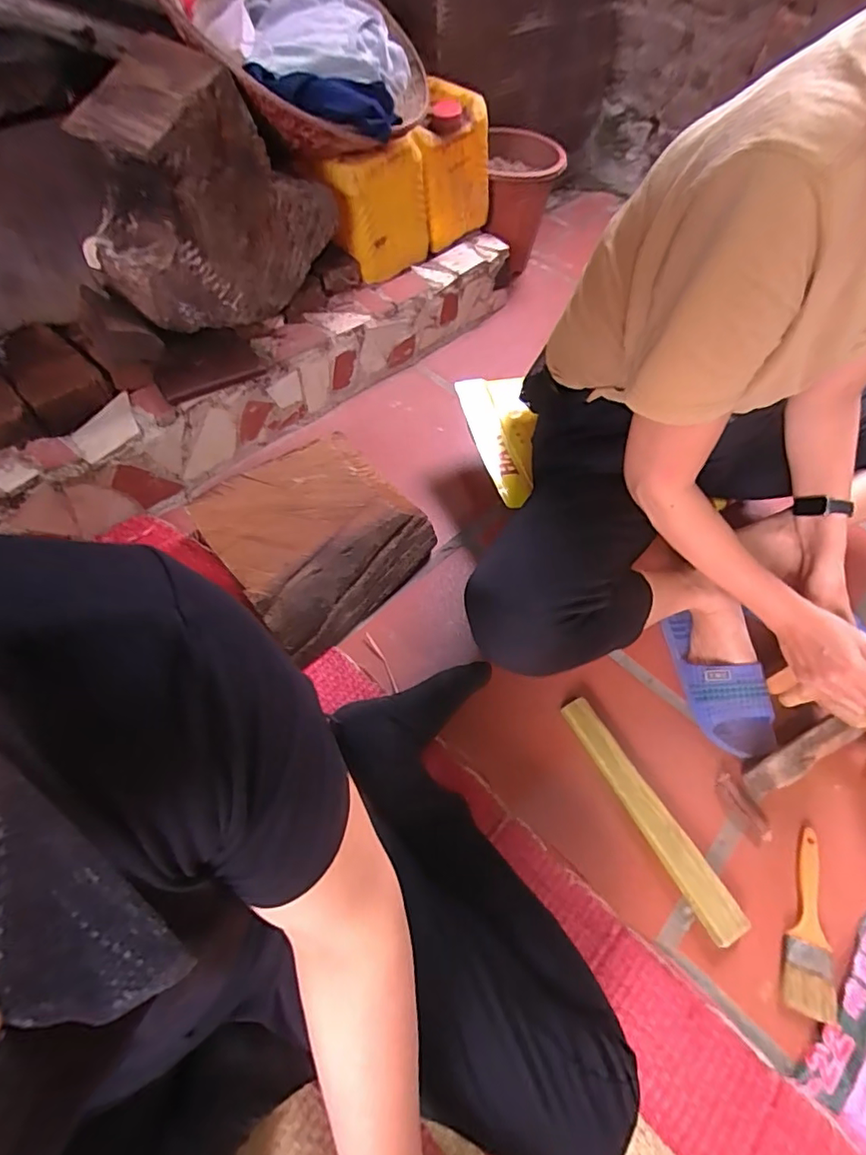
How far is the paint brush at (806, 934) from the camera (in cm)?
57.0
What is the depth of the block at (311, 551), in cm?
77.6
